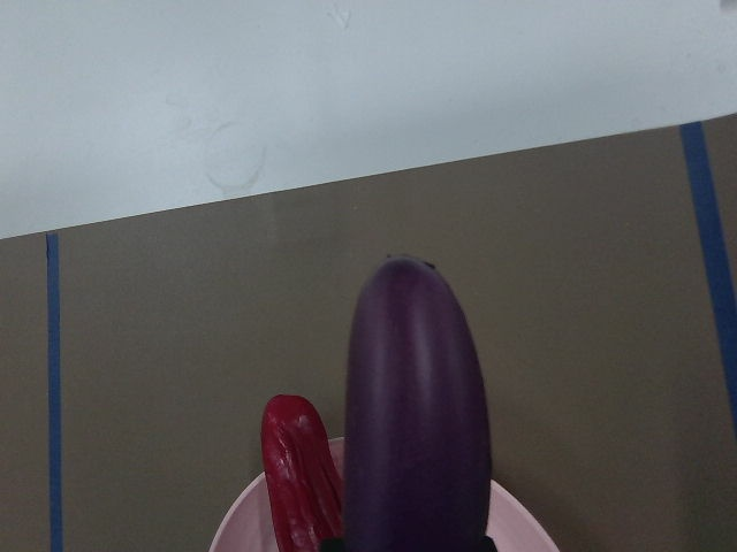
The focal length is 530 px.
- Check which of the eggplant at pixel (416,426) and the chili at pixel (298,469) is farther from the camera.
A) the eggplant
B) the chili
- B
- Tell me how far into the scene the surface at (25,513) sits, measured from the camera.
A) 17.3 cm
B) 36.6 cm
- B
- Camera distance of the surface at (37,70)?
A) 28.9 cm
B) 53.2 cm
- B
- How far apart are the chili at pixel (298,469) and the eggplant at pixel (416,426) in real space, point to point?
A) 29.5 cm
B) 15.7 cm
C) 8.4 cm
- B
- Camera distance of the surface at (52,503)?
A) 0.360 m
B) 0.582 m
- A
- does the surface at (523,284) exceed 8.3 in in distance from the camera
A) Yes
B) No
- A
